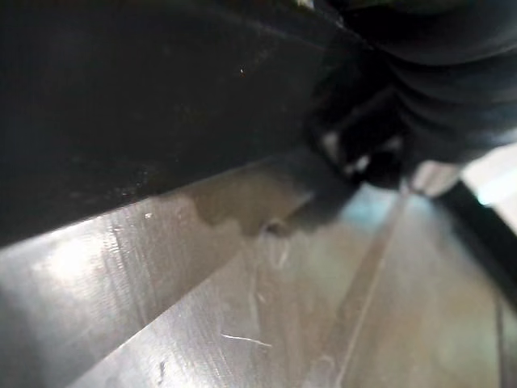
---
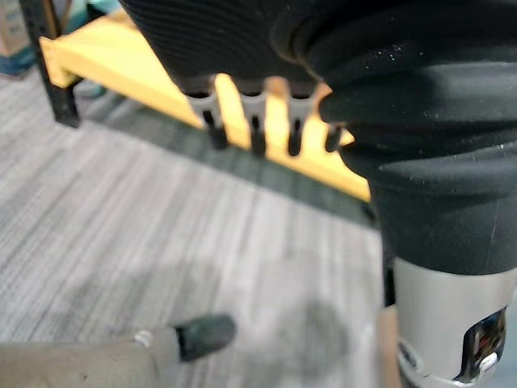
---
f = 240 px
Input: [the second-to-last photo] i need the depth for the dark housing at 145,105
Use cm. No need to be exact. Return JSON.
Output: {"answer_cm": 4}
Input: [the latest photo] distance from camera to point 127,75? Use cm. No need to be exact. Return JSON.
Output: {"answer_cm": 43}
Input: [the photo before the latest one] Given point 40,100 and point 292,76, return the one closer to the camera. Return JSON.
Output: {"answer": "point 40,100"}
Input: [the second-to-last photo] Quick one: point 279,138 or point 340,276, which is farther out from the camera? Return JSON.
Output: {"answer": "point 340,276"}
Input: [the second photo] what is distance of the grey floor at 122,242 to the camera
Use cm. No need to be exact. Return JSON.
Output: {"answer_cm": 45}
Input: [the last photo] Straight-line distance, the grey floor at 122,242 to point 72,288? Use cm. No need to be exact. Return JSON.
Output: {"answer_cm": 10}
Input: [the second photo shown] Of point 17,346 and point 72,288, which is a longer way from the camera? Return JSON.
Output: {"answer": "point 72,288"}
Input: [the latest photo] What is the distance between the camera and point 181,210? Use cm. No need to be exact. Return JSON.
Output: {"answer_cm": 53}
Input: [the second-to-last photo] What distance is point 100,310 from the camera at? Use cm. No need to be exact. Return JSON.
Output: {"answer_cm": 4}
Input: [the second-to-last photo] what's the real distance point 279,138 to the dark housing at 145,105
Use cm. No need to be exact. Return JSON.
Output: {"answer_cm": 5}
